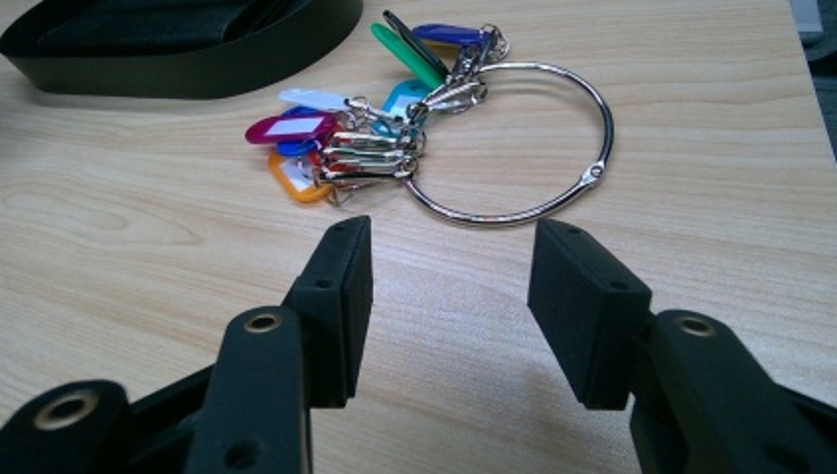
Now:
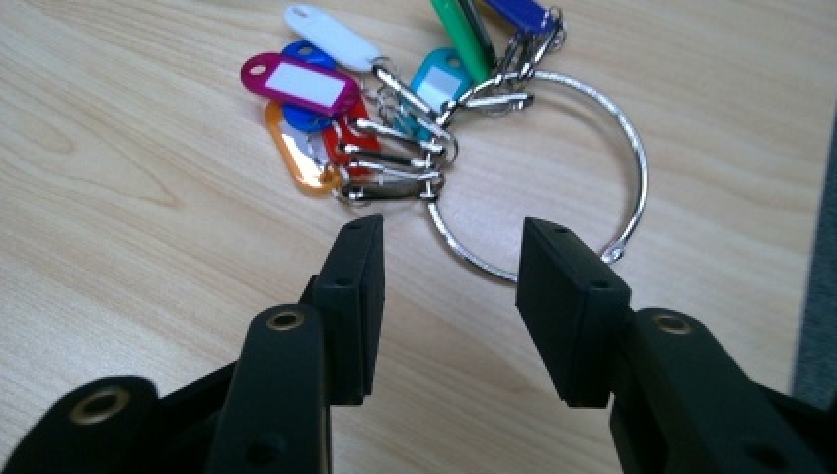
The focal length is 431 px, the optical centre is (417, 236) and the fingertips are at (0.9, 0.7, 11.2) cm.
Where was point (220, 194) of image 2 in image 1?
[233, 225]
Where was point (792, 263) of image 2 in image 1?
[806, 138]
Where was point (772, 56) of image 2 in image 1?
[708, 3]
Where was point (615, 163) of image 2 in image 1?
[580, 113]
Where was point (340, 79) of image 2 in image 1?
[321, 117]
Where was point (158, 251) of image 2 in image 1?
[182, 277]
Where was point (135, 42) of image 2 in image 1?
[176, 148]
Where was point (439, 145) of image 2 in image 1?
[407, 136]
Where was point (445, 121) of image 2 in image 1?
[411, 120]
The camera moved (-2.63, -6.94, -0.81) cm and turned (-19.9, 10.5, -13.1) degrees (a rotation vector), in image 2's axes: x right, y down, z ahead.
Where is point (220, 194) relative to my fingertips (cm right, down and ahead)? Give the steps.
Same point in image 1: (233, 225)
Lens distortion: small
With the camera's turn undone = (233, 225) rotated by (19.9, -10.5, 13.1) degrees = (134, -5)
Parallax in y = -5 - 194 = -199 px
Pixels from centre = -5 - 236 = -241 px
Depth = (focal length × move down - pixels from centre × move ahead) / parallax = (431 × (-6.94) - (-241) × (-0.81)) / (-199) = (-2991.14 - 195.21) / (-199) = -3186.35 / (-199) = 16.0 cm
Right of the camera = (x - centre x) × depth / focal length = (220 - 417) × 16.0 / 431 = -7.3 cm
Down from the camera = (y - centre y) × depth / focal length = (194 - 236) × 16.0 / 431 = -1.6 cm
Offset = (right, down, depth) - fingertips = (-7.3, -1.6, 16.0) - (0.9, 0.7, 11.2) = (-8.2, -2.3, 4.8) cm
Between the fingers? no
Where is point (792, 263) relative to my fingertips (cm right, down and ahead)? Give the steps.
Same point in image 1: (806, 138)
Lens distortion: small
With the camera's turn undone = (806, 138) rotated by (19.9, -10.5, 13.1) degrees = (739, 74)
Parallax in y = 74 - 263 = -189 px
Pixels from centre = 74 - 236 = -162 px
Depth = (focal length × move down - pixels from centre × move ahead) / parallax = (431 × (-6.94) - (-162) × (-0.81)) / (-189) = (-2991.14 - 131.22) / (-189) = -3122.36 / (-189) = 16.5 cm
Right of the camera = (x - centre x) × depth / focal length = (792 - 417) × 16.5 / 431 = 14.4 cm
Down from the camera = (y - centre y) × depth / focal length = (263 - 236) × 16.5 / 431 = 1.0 cm
Offset = (right, down, depth) - fingertips = (14.4, 1.0, 16.5) - (0.9, 0.7, 11.2) = (13.5, 0.3, 5.3) cm
Between the fingers? no
